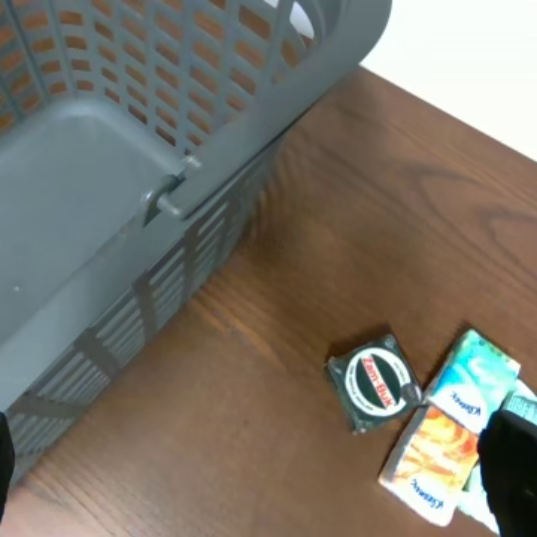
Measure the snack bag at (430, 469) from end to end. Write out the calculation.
Actual size ≈ 7.3 cm
Endpoints: (409, 505), (457, 425)
Apparent size = √((457 - 409)² + (505 - 425)²) = 93 px
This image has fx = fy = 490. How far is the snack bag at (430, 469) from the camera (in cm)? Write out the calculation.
Distance = focal length × actual size / apparent size = 490 × 7.3 / 93 = 38.5 cm
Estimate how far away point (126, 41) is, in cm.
38.0
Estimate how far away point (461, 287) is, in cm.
46.4
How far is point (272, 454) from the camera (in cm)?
39.4
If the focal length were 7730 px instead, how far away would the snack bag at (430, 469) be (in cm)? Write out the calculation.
Distance = focal length × actual size / apparent size = 7730 × 7.3 / 93 = 606.8 cm
